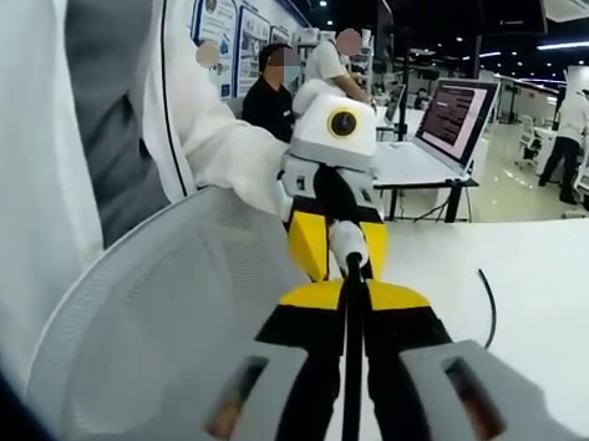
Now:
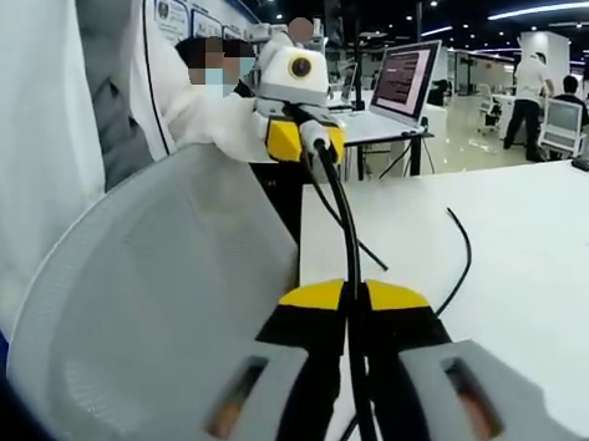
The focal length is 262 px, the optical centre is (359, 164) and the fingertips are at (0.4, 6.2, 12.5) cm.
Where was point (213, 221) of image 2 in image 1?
[230, 260]
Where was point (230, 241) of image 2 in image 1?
[246, 277]
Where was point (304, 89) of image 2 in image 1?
[345, 149]
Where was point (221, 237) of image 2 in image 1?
[236, 275]
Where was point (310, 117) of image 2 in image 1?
[347, 195]
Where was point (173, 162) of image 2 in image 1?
[187, 208]
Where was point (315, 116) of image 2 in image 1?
[354, 192]
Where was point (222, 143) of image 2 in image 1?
[242, 193]
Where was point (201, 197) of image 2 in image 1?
[219, 239]
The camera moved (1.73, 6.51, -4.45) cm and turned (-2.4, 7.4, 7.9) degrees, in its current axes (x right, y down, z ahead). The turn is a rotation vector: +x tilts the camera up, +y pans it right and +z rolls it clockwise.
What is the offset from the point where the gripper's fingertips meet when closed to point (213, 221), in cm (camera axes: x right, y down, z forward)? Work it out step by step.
In image 1: (230, 260)
Lens distortion: too large to triangulate
Estimated depth ≈ 28.7 cm
Right of the camera ≈ -18.3 cm
Down from the camera ≈ 7.1 cm
Offset = (right, down, depth) − fingertips = (-18.3, 7.1, 28.7) − (0.4, 6.2, 12.5) = (-18.7, 0.9, 16.2) cm
Would the fingertips close on that exact spot? no
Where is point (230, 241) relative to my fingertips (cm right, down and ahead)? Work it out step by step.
In image 1: (246, 277)
Lens distortion: too large to triangulate
Estimated depth ≈ 30.2 cm
Right of the camera ≈ -16.7 cm
Down from the camera ≈ 10.0 cm
Offset = (right, down, depth) − fingertips = (-16.7, 10.0, 30.2) − (0.4, 6.2, 12.5) = (-17.1, 3.8, 17.7) cm
Would the fingertips close on that exact spot? no
